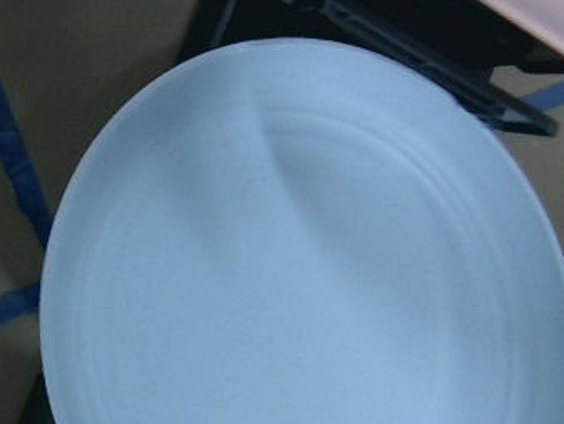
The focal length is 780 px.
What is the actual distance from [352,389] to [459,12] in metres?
0.141

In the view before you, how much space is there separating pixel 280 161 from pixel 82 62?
7.8 centimetres

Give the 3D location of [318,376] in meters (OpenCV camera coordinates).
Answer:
(0.014, 0.062, 0.292)

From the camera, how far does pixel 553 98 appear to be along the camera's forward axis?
362 millimetres

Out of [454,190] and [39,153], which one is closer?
[39,153]

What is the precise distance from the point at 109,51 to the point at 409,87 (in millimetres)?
106

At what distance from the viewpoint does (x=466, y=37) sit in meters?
0.295

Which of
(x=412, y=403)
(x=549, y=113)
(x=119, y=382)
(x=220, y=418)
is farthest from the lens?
(x=549, y=113)

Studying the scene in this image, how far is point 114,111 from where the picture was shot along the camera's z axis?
0.919 ft

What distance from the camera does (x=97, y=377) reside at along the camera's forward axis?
0.816 ft

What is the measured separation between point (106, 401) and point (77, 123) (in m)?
0.099

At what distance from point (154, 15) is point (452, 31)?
106 mm

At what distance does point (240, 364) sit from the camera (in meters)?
0.280

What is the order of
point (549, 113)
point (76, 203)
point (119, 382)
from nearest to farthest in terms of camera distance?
point (76, 203) → point (119, 382) → point (549, 113)

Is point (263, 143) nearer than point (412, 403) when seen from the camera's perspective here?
Yes

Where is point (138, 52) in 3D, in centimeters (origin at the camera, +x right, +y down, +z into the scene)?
(-5.2, -5.7, 28.2)

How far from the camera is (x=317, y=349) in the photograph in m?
0.293

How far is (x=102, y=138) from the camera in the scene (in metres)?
0.230

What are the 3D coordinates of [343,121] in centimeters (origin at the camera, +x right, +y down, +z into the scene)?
(2.2, -3.2, 28.7)

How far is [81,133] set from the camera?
0.276 metres

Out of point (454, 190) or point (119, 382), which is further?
point (454, 190)

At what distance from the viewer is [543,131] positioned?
0.302 metres

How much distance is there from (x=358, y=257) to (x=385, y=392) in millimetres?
53
